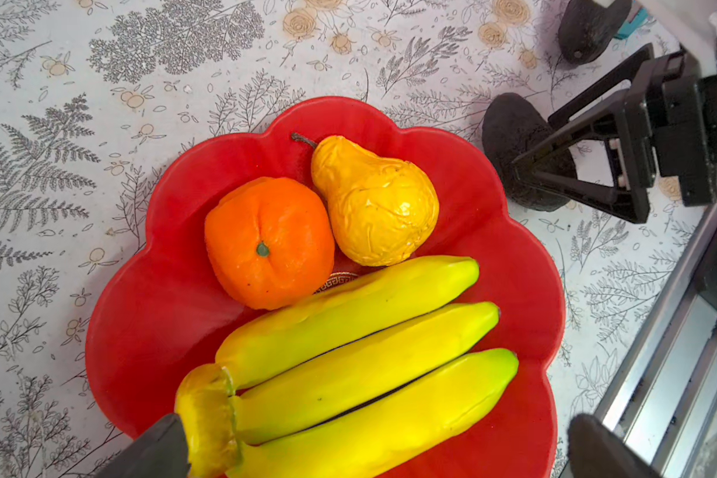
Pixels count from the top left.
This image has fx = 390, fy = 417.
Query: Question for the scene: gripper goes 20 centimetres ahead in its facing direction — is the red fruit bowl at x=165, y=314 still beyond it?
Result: No.
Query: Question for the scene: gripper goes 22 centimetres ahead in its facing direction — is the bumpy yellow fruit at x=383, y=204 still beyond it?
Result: No.
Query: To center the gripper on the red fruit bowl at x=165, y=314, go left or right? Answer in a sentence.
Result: Horizontally, the red fruit bowl at x=165, y=314 is offset from the gripper to the left.
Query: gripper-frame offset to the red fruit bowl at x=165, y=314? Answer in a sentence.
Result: The TCP reaches the red fruit bowl at x=165, y=314 after a tool-frame translation of 11.8 centimetres to the left, 5.8 centimetres down and 10.7 centimetres forward.
